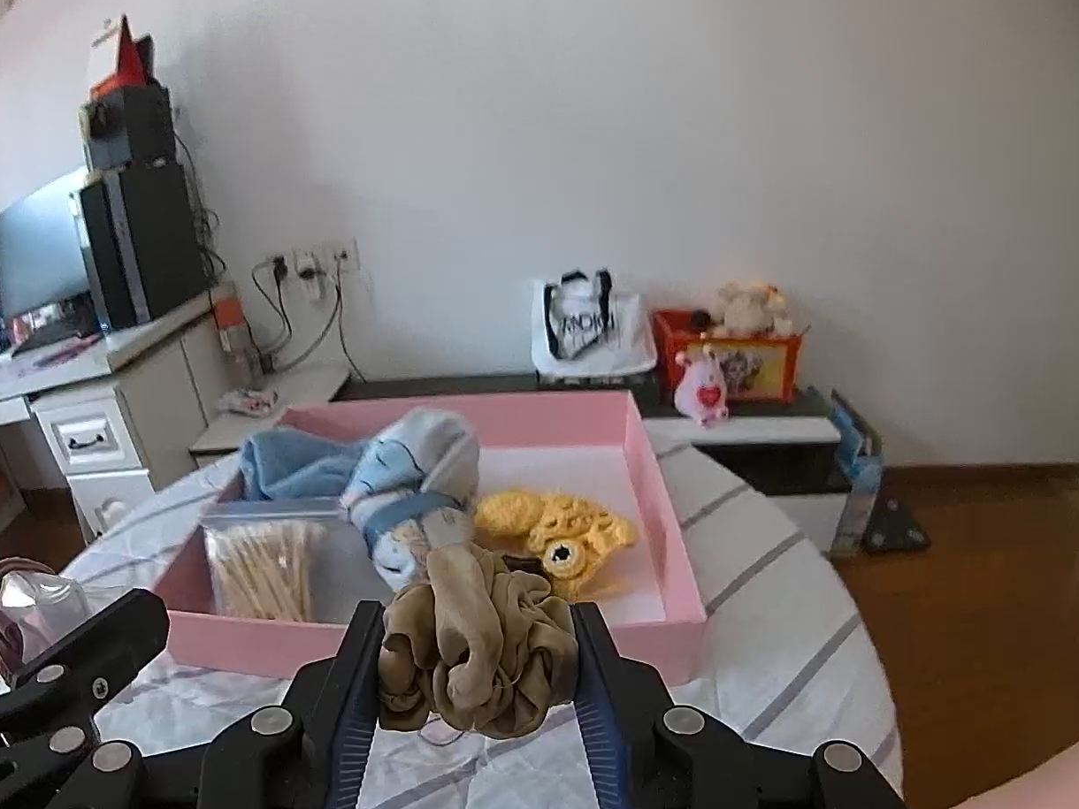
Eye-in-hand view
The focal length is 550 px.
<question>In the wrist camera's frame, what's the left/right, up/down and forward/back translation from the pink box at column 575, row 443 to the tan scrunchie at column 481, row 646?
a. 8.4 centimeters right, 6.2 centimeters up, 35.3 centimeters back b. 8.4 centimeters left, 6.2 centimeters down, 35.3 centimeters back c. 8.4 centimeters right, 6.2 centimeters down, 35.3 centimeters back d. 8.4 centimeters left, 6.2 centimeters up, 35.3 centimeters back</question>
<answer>b. 8.4 centimeters left, 6.2 centimeters down, 35.3 centimeters back</answer>
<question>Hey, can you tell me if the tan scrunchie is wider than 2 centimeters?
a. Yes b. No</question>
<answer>a. Yes</answer>
